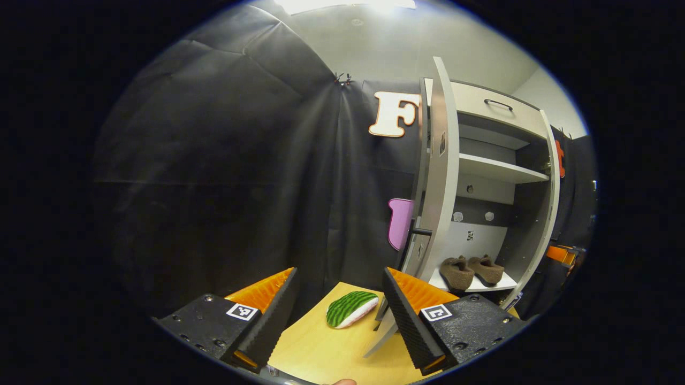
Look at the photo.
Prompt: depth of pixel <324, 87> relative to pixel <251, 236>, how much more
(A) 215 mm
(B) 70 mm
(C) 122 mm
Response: A

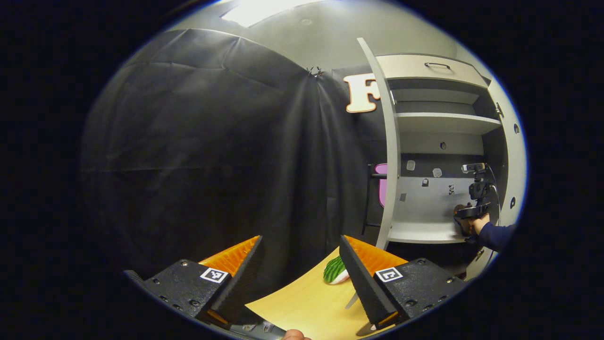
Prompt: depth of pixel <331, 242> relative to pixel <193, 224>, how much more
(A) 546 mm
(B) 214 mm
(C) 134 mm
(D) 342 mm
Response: A

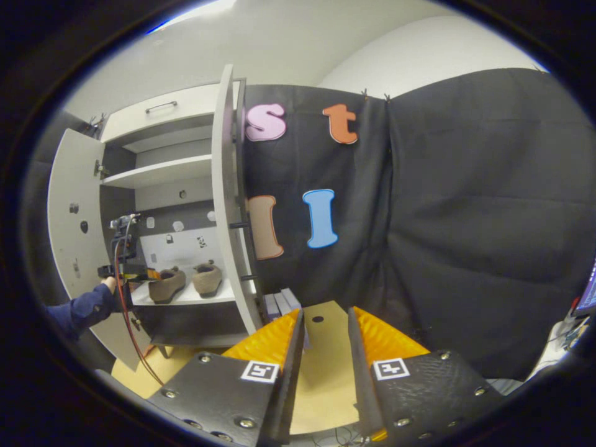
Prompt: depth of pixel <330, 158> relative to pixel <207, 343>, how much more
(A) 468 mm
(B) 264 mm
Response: B

